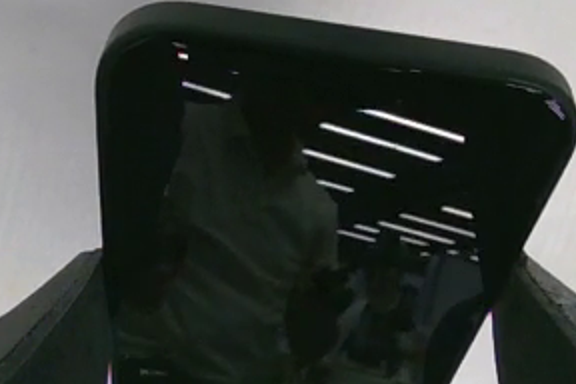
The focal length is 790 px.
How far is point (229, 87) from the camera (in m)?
0.112
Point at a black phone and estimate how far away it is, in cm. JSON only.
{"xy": [345, 183], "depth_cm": 12.4}
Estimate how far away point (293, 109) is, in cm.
11.5
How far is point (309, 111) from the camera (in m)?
0.115
